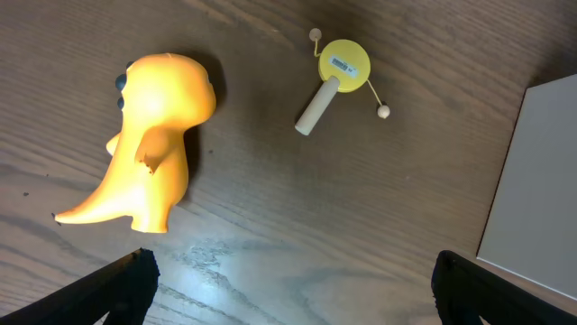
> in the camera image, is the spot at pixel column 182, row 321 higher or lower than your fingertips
Lower.
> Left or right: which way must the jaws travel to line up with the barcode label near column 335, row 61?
Right.
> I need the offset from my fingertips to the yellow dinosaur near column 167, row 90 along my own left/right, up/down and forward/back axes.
Left 3.5 in; up 1.0 in; forward 5.6 in.
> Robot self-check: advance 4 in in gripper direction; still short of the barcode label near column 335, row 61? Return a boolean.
True
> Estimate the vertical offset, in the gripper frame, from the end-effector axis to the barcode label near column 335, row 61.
Up 1.4 in.
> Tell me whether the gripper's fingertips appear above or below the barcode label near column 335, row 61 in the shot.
Below.
